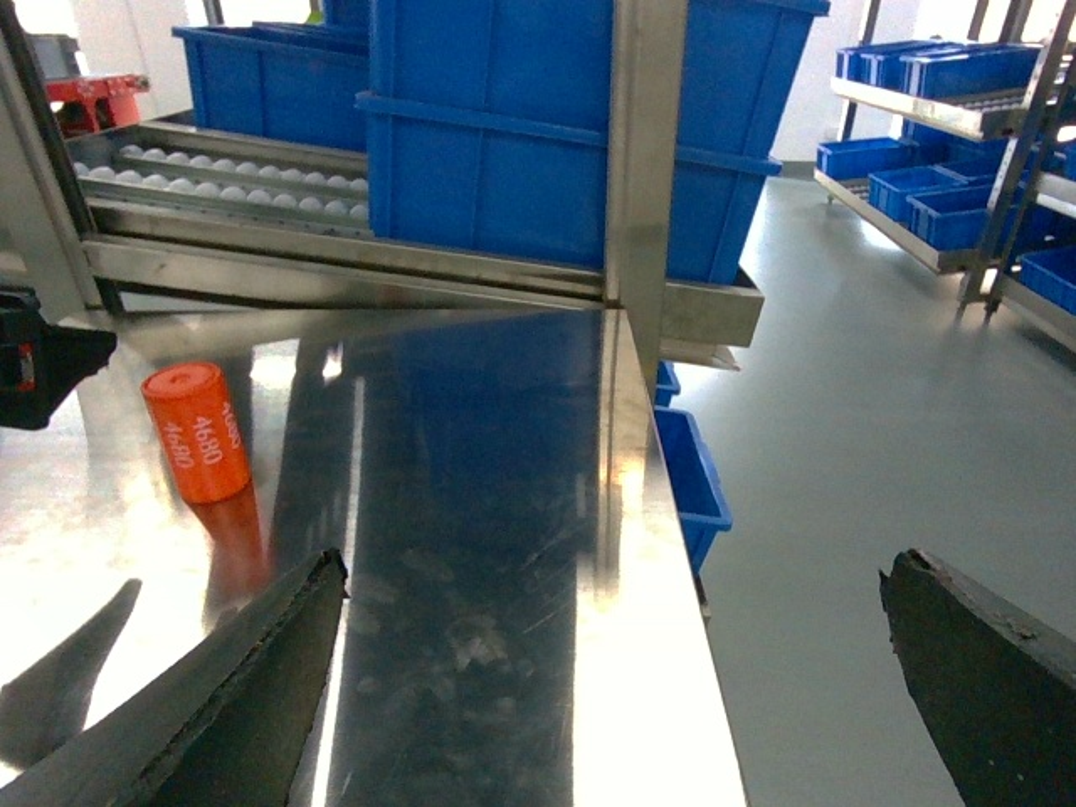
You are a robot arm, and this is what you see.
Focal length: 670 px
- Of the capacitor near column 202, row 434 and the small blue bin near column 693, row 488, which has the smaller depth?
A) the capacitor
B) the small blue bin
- A)
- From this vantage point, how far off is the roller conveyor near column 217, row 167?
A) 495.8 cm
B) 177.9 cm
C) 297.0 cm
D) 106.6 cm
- D)
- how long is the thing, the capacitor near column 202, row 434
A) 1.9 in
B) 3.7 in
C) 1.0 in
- B)
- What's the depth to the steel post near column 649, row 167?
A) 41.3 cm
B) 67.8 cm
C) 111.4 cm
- B)
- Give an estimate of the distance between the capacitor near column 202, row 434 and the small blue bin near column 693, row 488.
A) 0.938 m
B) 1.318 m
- A)
